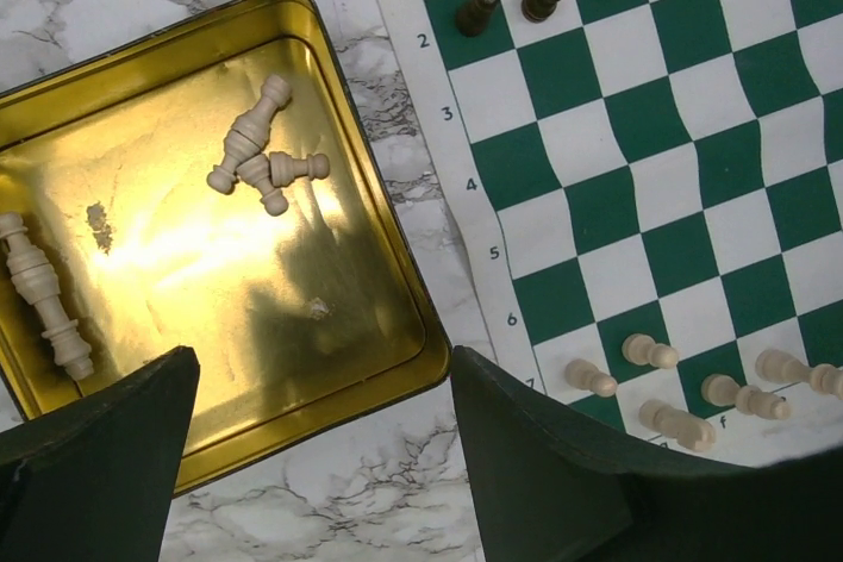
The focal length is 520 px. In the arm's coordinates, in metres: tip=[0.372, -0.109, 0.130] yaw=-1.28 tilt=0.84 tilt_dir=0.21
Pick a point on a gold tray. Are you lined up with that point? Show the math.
Gold tray: at (288, 292)
Spot straight below the gripper: (311, 322)
Offset right in the image ≈ -0.011 m
Offset up in the image ≈ 0.015 m
Image right, in the arm's axes = (cos(yaw), sin(yaw)) = (cos(-1.28), sin(-1.28)) = (0.287, -0.958)
Image up, in the arm's axes = (-sin(yaw), cos(yaw)) = (0.958, 0.287)
Move = offset right * image right + offset up * image up = -0.011 * (0.287, -0.958) + 0.015 * (0.958, 0.287) = (0.011, 0.015) m
Target = tip + move = (0.372, -0.109) + (0.011, 0.015) = (0.383, -0.094) m
Distance to move = sqrt(0.011^2 + 0.015^2) = 0.019 m
Lined up (within 0.02 m)? 0.019 < 0.02, so yes
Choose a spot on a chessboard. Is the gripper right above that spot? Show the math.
Chessboard: at (635, 119)
Spot straight below the gripper: (311, 322)
Offset right in the image ≈ 0.165 m
Offset up in the image ≈ 0.103 m
Image right, in the arm's axes = (cos(yaw), sin(yaw)) = (cos(-1.28), sin(-1.28)) = (0.287, -0.958)
Image up, in the arm's axes = (-sin(yaw), cos(yaw)) = (0.958, 0.287)
Move = offset right * image right + offset up * image up = 0.165 * (0.287, -0.958) + 0.103 * (0.958, 0.287) = (0.146, -0.129) m
Target = tip + move = (0.372, -0.109) + (0.146, -0.129) = (0.518, -0.238) m
Distance to move = sqrt(0.146^2 + (-0.129)^2) = 0.195 m
Lined up (within 0.02 m)? 0.195 >= 0.02, so no
